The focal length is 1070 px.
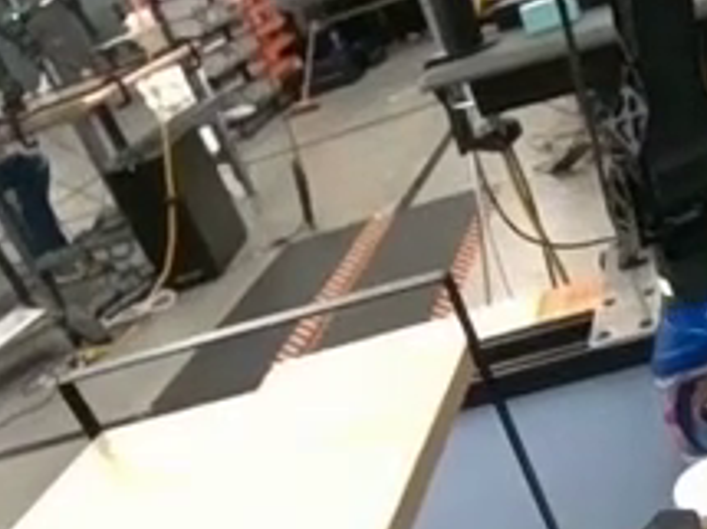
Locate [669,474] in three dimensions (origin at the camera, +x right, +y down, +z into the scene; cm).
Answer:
(17.4, 11.6, 56.7)

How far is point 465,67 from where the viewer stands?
1170 mm

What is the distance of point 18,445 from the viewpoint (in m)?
3.574

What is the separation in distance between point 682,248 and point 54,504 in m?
0.395

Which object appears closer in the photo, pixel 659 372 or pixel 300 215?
pixel 659 372

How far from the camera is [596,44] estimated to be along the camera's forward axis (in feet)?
3.363

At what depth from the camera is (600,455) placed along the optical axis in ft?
2.026

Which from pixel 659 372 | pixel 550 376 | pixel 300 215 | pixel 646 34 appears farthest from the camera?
pixel 300 215

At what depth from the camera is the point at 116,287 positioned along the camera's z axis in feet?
13.830

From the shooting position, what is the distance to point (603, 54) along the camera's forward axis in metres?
1.019

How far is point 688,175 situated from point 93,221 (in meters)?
3.952

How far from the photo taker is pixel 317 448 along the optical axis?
44.2 cm

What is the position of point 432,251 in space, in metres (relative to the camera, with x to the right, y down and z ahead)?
(0.255, -0.041, 3.389)

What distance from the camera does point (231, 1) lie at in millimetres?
4544

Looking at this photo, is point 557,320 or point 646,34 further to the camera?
point 557,320

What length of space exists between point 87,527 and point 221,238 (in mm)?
3810

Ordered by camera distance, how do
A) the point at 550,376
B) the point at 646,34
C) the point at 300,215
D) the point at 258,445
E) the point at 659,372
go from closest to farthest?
the point at 258,445 < the point at 659,372 < the point at 646,34 < the point at 550,376 < the point at 300,215

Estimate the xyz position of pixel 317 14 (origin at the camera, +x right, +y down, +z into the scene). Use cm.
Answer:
(-11.4, -100.0, 457.4)

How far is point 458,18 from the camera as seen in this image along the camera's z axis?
114.6 cm

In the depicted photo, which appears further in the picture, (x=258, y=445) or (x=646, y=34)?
(x=646, y=34)

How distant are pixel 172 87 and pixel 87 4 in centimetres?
45.9

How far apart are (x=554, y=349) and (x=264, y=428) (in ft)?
1.014

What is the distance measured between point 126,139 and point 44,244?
48.9 cm
